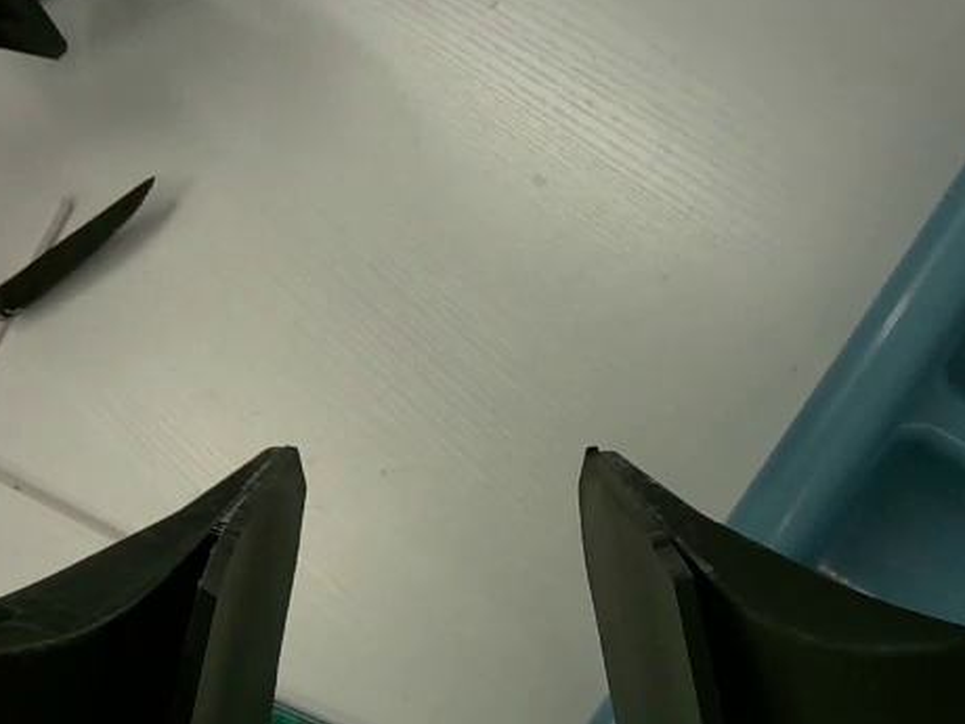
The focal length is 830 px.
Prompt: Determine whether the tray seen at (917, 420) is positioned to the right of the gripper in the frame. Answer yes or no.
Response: yes

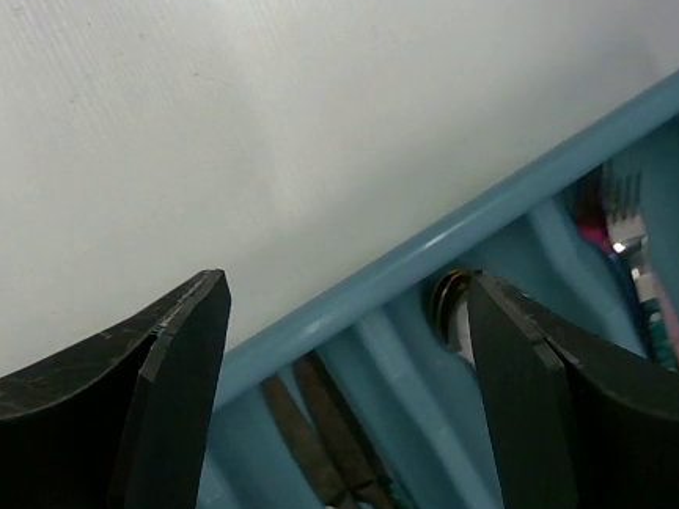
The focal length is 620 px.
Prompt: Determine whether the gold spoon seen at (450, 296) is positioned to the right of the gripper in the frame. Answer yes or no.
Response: yes

